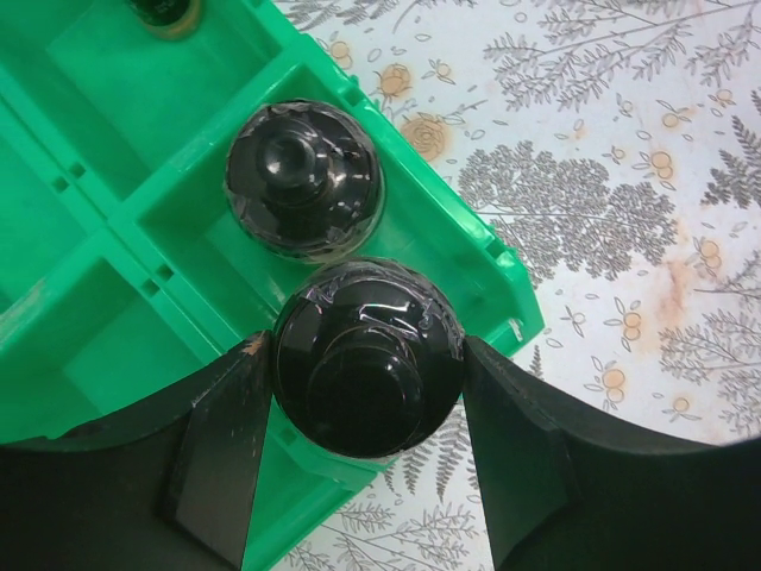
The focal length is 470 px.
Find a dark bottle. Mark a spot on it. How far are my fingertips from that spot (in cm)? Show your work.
Where the fingertips would meet: pixel (366, 346), depth ≈ 14.9 cm
Dark bottle: pixel (369, 371), depth ≈ 11.3 cm
Forward = object depth − fingertip depth = 11.3 − 14.9 = -3.6 cm
Right of the fingertips ≈ 0.1 cm
Down from the fingertips ≈ 0.2 cm
Straight-line distance = √(forward² + right² + down²) = √((-3.6)² + 0.1² + 0.2²) = 3.6 cm
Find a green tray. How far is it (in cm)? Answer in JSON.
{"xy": [133, 276], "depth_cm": 20.1}
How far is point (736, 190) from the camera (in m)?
0.271
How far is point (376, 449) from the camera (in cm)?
11.9
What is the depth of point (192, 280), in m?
0.203
